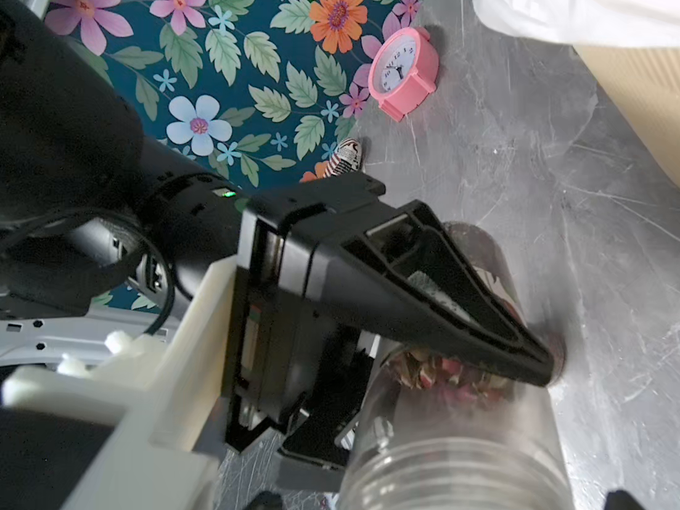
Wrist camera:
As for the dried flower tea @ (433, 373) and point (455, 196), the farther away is point (455, 196).
